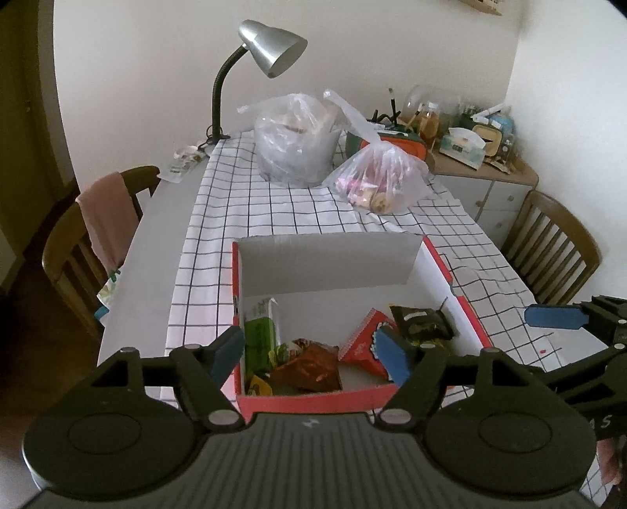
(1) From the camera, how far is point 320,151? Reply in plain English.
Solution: Around 0.655 m.
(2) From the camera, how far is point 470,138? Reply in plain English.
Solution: Around 0.868 m.
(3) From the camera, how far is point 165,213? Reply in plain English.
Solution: Around 0.592 m.
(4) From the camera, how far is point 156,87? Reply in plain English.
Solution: Around 0.763 m.
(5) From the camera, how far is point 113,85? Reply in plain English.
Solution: Around 0.701 m.
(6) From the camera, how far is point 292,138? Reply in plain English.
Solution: Around 0.628 m.
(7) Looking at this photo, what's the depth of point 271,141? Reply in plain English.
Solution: About 0.640 m from the camera.
